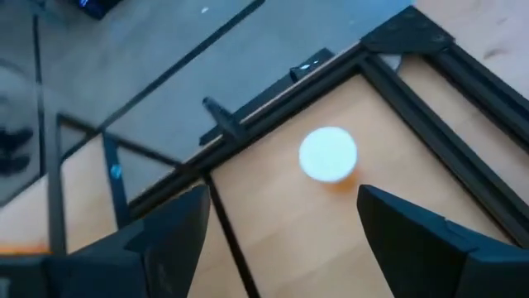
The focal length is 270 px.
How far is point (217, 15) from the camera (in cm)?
154.9
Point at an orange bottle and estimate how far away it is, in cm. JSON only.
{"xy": [329, 155], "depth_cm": 20.9}
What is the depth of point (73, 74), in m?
2.025
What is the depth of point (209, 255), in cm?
29.8
